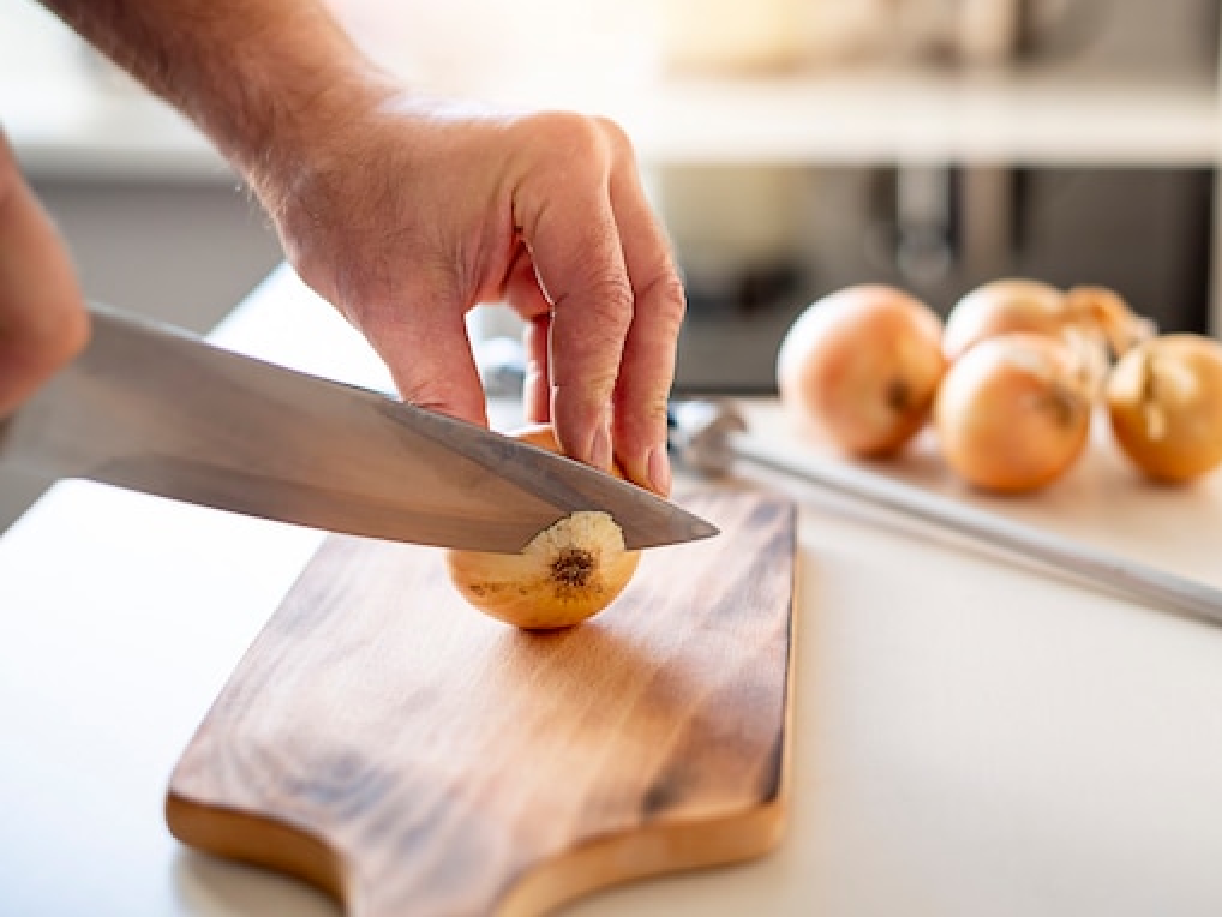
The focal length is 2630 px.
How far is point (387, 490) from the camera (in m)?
0.79
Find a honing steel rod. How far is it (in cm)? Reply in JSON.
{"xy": [731, 447], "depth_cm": 94.5}
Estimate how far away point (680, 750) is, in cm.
74.8
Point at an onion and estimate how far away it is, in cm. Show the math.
Position in the image: (548, 565)
Edge pixels: (469, 601), (620, 534)
Apparent span = √((620 − 469)² + (601 − 534)²) = 165 px
True span ≈ 5.0 cm
Distance from the camera = focal length × true span ÷ apparent span = 2630 × 5.0 ÷ 165 = 79.7 cm
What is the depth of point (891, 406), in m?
0.94
